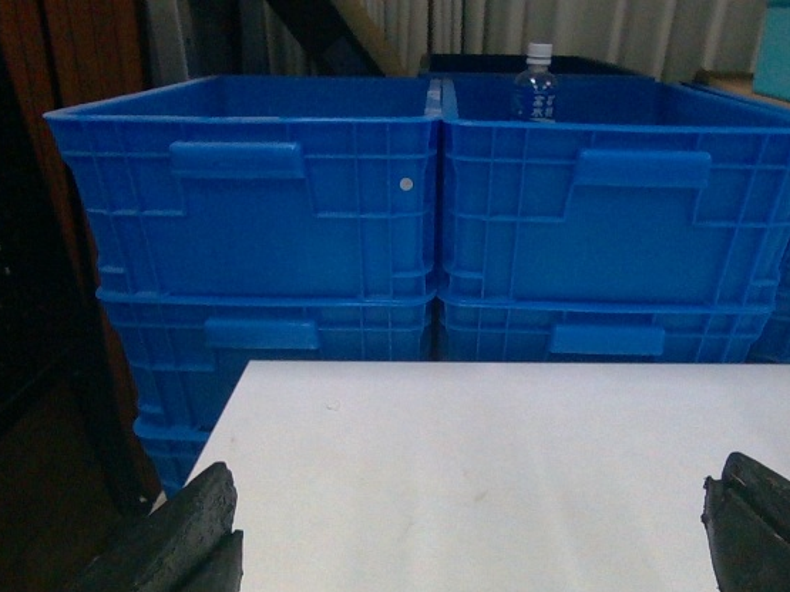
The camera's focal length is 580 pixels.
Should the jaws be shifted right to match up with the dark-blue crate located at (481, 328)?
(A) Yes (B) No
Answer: A
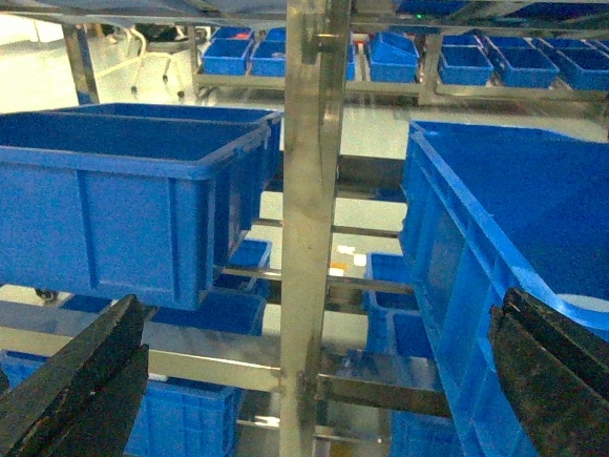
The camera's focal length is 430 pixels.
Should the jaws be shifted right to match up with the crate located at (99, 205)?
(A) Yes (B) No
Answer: B
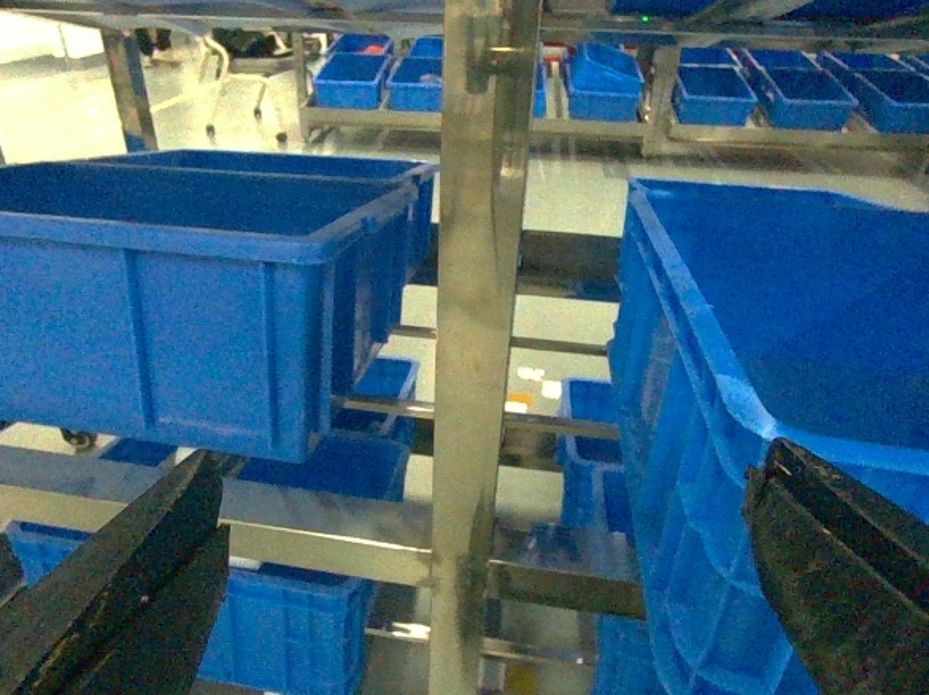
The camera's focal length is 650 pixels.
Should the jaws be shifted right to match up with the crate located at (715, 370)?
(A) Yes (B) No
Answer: A
